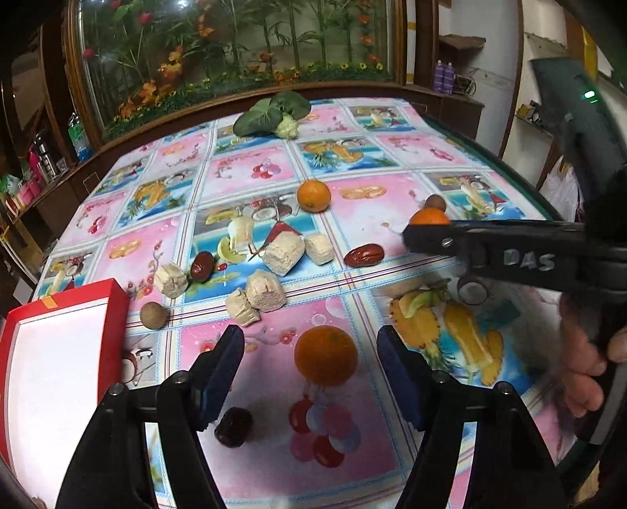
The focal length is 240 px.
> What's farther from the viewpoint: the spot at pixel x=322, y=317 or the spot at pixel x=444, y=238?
That would be the spot at pixel x=322, y=317.
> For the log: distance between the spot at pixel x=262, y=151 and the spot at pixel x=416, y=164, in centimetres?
That's roughly 23.6 cm.
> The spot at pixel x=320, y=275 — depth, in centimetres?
18.5 cm from the camera.
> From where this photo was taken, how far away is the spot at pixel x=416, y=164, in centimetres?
30.4 cm.
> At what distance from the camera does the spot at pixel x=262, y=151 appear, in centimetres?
Around 35.0 cm.
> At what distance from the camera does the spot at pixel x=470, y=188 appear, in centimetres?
Its depth is about 26.4 cm.
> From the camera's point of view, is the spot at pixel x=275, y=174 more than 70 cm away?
no
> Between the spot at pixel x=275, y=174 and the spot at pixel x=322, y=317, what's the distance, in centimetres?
roughly 20.7 cm
